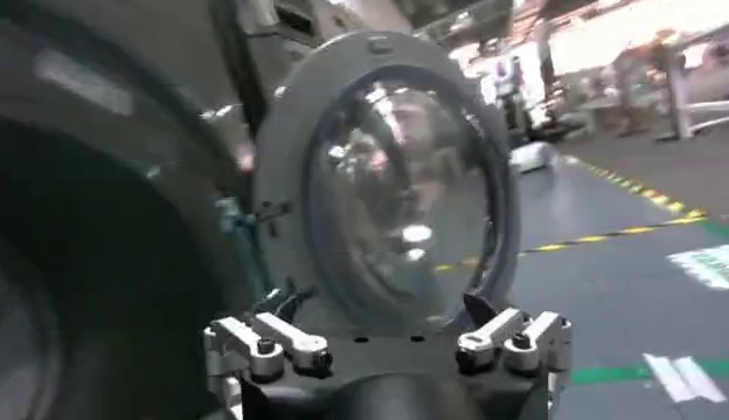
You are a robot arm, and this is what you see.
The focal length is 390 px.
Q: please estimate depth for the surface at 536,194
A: 3184 millimetres
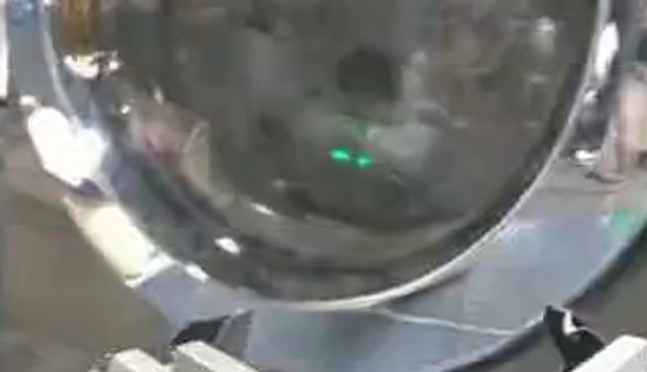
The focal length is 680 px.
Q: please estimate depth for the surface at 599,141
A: 349 millimetres
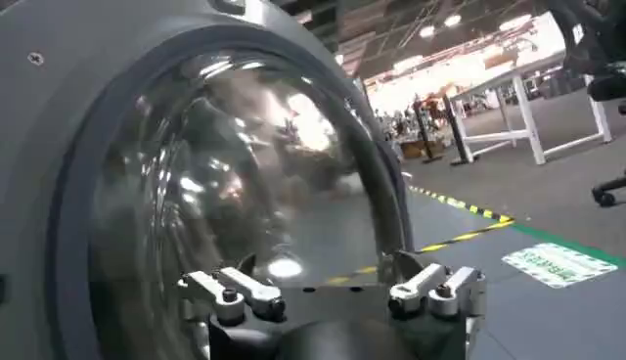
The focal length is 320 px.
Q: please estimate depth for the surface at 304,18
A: 5997 millimetres
